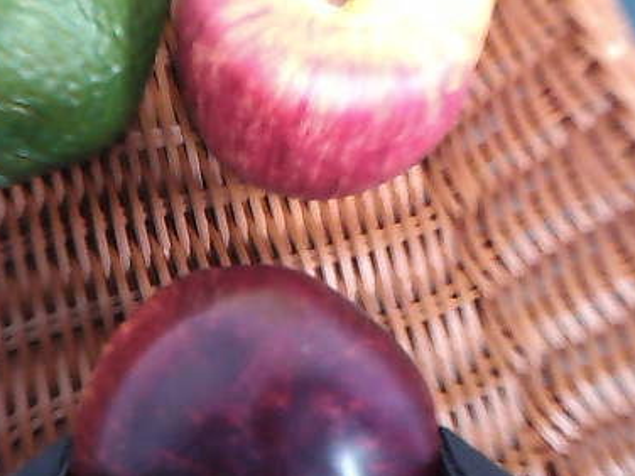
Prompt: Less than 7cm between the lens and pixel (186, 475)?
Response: No

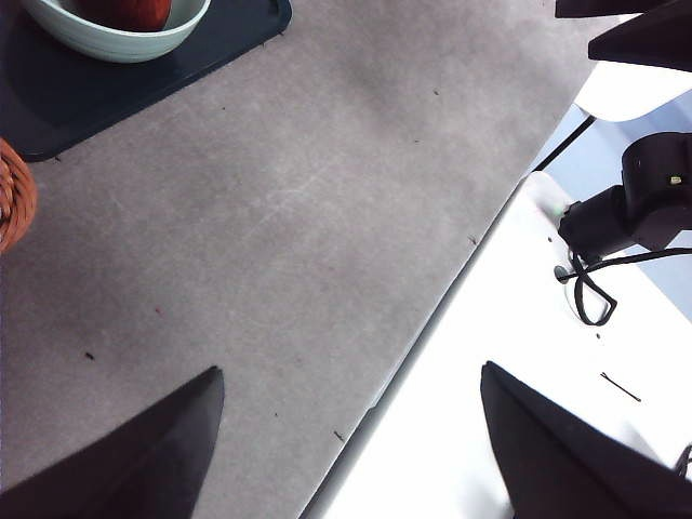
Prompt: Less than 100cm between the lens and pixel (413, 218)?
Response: Yes

